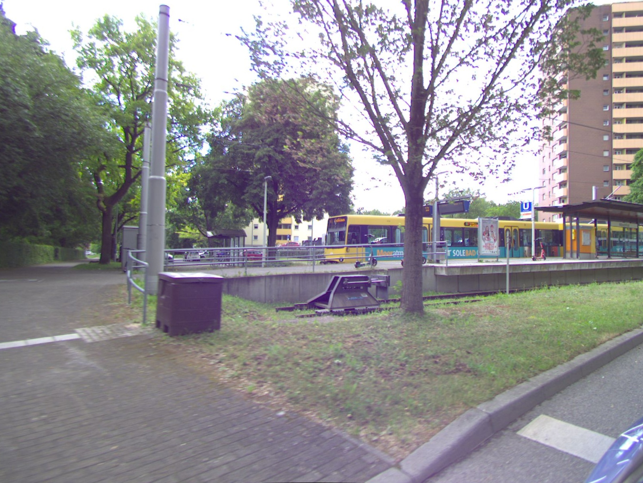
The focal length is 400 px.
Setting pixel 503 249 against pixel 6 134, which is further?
pixel 503 249

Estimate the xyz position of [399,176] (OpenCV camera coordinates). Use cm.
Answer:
(130, -105, 669)

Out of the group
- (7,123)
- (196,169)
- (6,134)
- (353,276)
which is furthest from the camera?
(196,169)

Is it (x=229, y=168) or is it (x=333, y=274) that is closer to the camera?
(x=333, y=274)

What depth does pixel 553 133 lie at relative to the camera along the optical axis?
6.95 metres

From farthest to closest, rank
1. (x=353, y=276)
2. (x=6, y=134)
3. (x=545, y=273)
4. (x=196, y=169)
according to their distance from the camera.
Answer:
(x=196, y=169)
(x=545, y=273)
(x=6, y=134)
(x=353, y=276)

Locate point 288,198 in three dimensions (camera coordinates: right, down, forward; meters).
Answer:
(-2.34, -2.96, 28.29)

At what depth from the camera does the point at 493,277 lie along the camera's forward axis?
17466 mm

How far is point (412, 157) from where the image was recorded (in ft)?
20.2

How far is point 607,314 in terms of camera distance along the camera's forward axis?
22.5 ft

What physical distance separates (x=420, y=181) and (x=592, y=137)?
85.8 m

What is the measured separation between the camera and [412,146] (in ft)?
19.4

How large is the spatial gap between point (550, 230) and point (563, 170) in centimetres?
5990

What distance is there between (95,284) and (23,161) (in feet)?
27.8

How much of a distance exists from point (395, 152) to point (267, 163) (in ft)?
71.6

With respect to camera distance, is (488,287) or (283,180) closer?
(488,287)

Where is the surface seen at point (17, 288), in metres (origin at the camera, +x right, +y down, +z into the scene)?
(-7.28, 1.08, 9.41)

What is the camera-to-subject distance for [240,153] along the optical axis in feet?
89.4

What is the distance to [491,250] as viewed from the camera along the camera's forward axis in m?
21.0

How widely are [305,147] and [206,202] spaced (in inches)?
1078

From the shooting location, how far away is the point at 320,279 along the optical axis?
538 inches

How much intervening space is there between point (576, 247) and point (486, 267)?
1176 cm

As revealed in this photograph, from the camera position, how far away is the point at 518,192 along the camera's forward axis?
2924 cm
